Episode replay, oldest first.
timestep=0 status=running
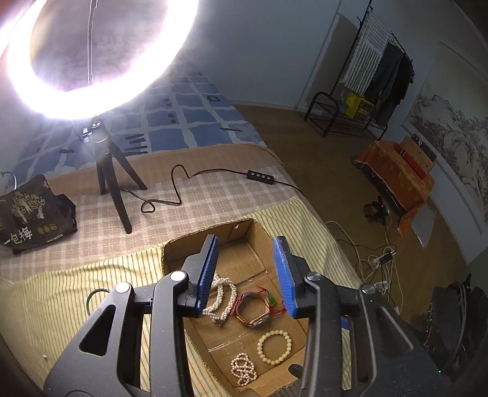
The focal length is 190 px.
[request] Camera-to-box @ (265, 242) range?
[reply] ~12.0 in
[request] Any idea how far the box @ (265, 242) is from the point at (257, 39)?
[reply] ~64.3 in
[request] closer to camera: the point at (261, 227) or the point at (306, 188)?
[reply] The point at (261, 227)
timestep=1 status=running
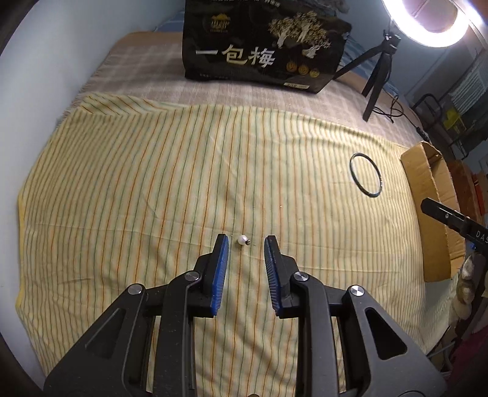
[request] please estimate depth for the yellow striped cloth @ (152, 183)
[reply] ~6.5 in
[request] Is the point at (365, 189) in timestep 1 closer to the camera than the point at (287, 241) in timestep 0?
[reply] Yes
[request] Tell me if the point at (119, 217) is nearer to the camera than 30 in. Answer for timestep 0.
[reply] Yes
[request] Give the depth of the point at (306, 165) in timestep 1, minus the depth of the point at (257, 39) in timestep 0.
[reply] -38.5 in
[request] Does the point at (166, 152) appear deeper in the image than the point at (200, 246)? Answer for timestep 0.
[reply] Yes
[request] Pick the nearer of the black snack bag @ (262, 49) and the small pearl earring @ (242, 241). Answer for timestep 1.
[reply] The small pearl earring
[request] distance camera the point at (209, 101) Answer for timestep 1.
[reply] ~8.8 in
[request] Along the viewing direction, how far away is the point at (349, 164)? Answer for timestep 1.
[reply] ~9.1 in
